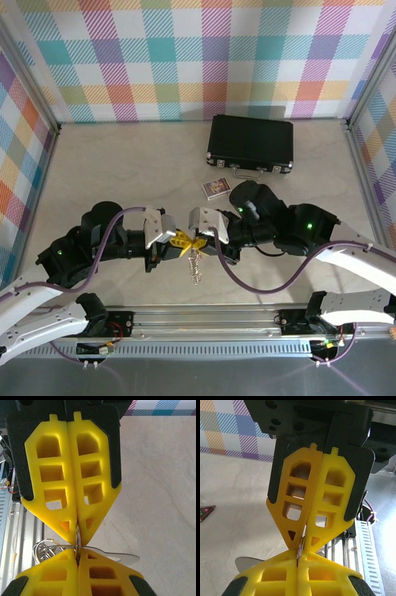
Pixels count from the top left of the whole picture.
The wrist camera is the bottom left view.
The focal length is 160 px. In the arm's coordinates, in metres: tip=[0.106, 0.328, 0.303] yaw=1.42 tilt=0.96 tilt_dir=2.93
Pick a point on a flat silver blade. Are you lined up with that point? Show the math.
Flat silver blade: pixel (118, 555)
Where the gripper would land if lowered vertically: (66, 579)
Error right in the picture ~ 0.119 m
Error up in the picture ~ 0.049 m
Picture right, in the arm's axes = (cos(yaw), sin(yaw)) = (cos(1.42), sin(1.42)) = (0.150, 0.989)
Picture up, in the arm's axes = (-sin(yaw), cos(yaw)) = (-0.989, 0.150)
Move = error right * picture right + error up * picture up = 0.119 * (0.150, 0.989) + 0.049 * (-0.989, 0.150) = (-0.031, 0.125) m
Goal = tip + move = (0.106, 0.328) + (-0.031, 0.125) = (0.075, 0.453) m
Length of the move = sqrt((-0.031)**2 + 0.125**2) = 0.129 m
Lined up (within 0.02 m)? 0.129 >= 0.02, so no
